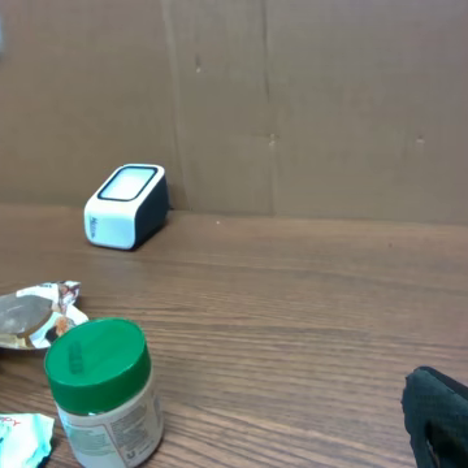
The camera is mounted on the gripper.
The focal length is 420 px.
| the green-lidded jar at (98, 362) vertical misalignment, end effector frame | down: 0.112 meters |
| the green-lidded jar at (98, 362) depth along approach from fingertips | 0.134 meters |
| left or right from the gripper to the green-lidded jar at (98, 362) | left |
